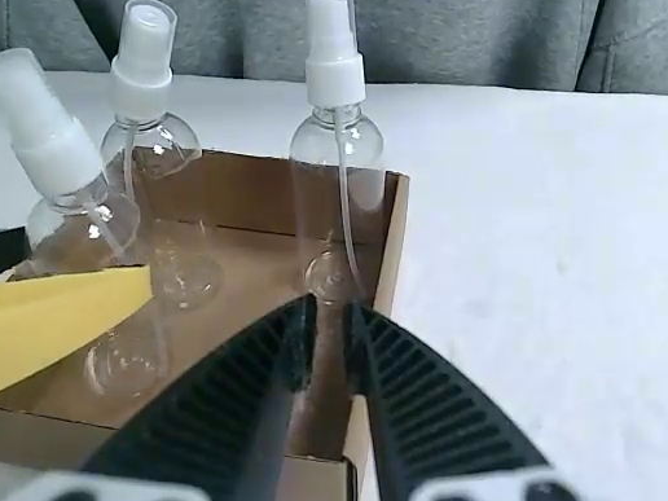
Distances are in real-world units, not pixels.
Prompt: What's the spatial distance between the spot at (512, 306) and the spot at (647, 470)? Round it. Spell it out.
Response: Nine centimetres.

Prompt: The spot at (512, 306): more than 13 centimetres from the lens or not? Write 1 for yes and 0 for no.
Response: 1

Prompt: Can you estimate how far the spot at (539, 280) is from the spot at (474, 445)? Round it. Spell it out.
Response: Twenty-three centimetres.

